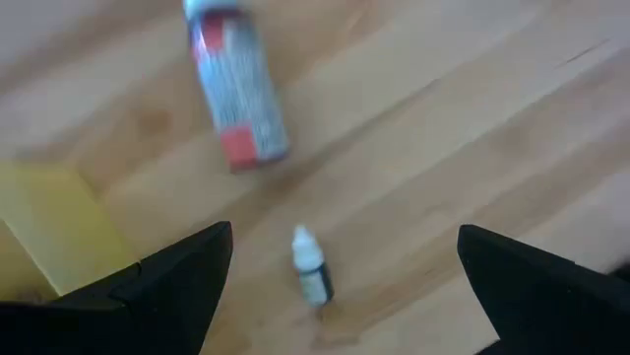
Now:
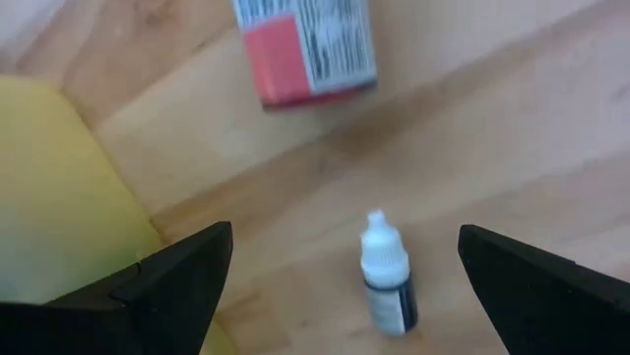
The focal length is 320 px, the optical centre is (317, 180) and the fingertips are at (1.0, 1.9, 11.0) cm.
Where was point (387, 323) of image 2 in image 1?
[314, 296]
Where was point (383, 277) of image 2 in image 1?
[308, 263]
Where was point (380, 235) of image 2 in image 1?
[303, 237]
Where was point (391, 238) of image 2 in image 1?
[310, 239]
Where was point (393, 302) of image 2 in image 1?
[317, 279]
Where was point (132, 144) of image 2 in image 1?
[128, 203]
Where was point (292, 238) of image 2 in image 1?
[246, 255]
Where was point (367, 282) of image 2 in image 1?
[298, 272]
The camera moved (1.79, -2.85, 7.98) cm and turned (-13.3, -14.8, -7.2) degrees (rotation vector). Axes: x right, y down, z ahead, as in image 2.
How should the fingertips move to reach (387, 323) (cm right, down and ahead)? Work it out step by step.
In image 1: (314, 296)
Lens distortion: small
Without the rotation = (314, 296) rotated by (13.3, 14.8, 7.2) degrees = (387, 223)
Parallax in y = 223 - 323 = -100 px
Pixels from centre = 223 - 180 = 43 px
Depth = (focal length * move down - pixels from centre * move ahead) / parallax = (320 * (-2.85) - 43 * 7.98) / (-100) = (-912 - 343.14) / (-100) = -1255.14 / (-100) = 12.6 cm
Right of the camera = (x - centre x) * depth / focal length = (387 - 317) * 12.6 / 320 = 2.8 cm
Down from the camera = (y - centre y) * depth / focal length = (323 - 180) * 12.6 / 320 = 5.6 cm
From the fingertips = (right, down, depth) - fingertips = (2.8, 5.6, 12.6) - (1.0, 1.9, 11.0) = (1.8, 3.7, 1.6) cm
Between the fingers? no
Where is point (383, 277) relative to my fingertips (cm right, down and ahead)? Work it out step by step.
In image 1: (308, 263)
Lens distortion: small
Without the rotation = (308, 263) rotated by (13.3, 14.8, 7.2) degrees = (385, 191)
Parallax in y = 191 - 277 = -86 px
Pixels from centre = 191 - 180 = 11 px
Depth = (focal length * move down - pixels from centre * move ahead) / parallax = (320 * (-2.85) - 11 * 7.98) / (-86) = (-912 - 87.78) / (-86) = -999.78 / (-86) = 11.6 cm
Right of the camera = (x - centre x) * depth / focal length = (383 - 317) * 11.6 / 320 = 2.4 cm
Down from the camera = (y - centre y) * depth / focal length = (277 - 180) * 11.6 / 320 = 3.5 cm
From the fingertips = (right, down, depth) - fingertips = (2.4, 3.5, 11.6) - (1.0, 1.9, 11.0) = (1.4, 1.6, 0.6) cm
Between the fingers? maybe
